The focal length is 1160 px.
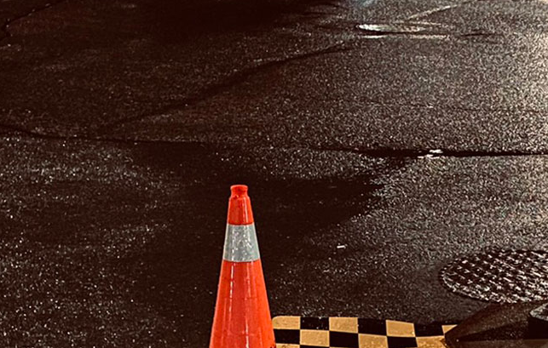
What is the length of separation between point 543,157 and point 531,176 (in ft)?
1.47

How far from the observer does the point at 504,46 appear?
11.2 meters

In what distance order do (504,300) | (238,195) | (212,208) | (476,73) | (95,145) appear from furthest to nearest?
1. (476,73)
2. (95,145)
3. (212,208)
4. (504,300)
5. (238,195)

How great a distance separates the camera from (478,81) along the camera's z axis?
961 centimetres

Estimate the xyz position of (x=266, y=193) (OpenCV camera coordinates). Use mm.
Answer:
(-44, 113, 6662)

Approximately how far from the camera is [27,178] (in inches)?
277

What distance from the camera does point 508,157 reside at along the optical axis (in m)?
7.38

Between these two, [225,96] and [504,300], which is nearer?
[504,300]

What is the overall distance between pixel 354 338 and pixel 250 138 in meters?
3.30

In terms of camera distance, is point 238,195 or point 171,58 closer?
point 238,195

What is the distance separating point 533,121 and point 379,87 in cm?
151

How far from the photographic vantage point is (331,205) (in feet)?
21.2

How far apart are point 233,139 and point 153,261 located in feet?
7.66

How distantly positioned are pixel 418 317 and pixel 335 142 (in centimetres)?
292

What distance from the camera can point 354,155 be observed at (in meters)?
7.46

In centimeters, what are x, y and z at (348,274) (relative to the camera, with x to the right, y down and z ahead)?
(36, 48, 547)

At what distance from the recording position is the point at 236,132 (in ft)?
26.3

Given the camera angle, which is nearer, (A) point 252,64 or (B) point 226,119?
(B) point 226,119

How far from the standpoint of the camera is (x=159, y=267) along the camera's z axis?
556cm

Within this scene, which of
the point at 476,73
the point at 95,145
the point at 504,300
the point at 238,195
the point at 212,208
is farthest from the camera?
the point at 476,73

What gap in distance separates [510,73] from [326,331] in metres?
5.63

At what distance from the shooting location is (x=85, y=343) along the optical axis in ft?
15.6

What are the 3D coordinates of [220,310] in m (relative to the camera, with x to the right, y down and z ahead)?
(-0.19, 0.48, 4.05)
